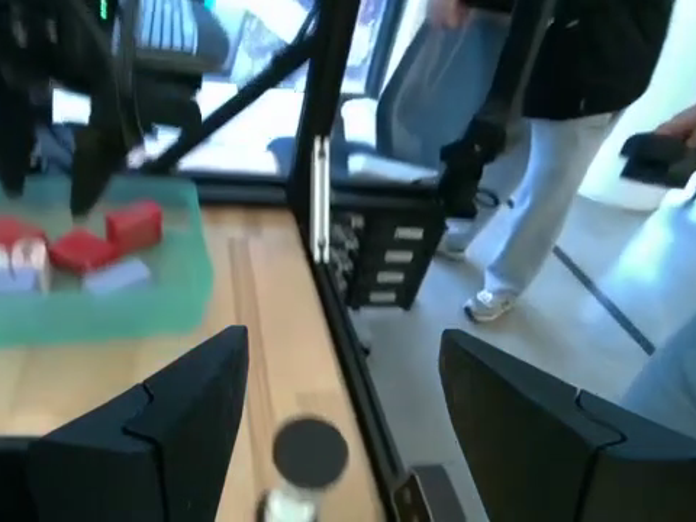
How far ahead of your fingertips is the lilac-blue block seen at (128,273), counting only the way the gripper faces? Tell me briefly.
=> Estimated 32.1cm.
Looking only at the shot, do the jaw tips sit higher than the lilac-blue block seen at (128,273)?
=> No.
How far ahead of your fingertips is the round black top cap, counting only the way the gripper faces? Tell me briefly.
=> Estimated 12.9cm.
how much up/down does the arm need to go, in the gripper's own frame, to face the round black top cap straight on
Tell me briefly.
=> The round black top cap is 14.4cm down.
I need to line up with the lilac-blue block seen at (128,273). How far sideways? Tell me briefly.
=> 17.4cm to the left, roughly.
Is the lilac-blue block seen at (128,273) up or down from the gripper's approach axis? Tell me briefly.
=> Move down.
